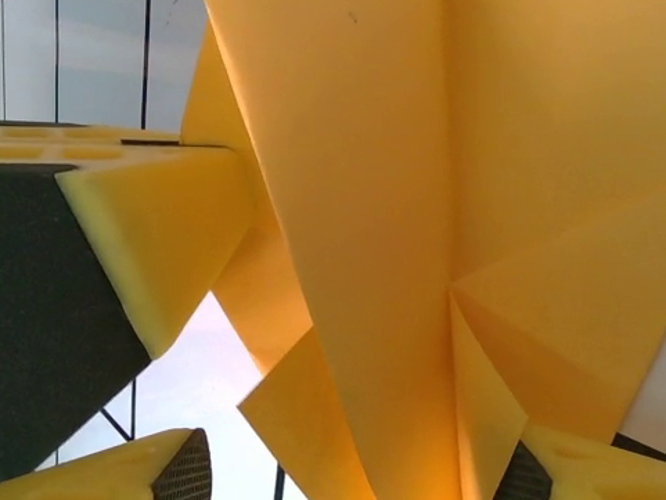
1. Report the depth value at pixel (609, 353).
approximately 3.6 inches
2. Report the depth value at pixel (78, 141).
approximately 4.2 inches
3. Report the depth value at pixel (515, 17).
approximately 3.9 inches
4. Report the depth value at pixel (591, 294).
approximately 3.7 inches
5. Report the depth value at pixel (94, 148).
approximately 3.8 inches
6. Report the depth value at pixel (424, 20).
approximately 4.0 inches
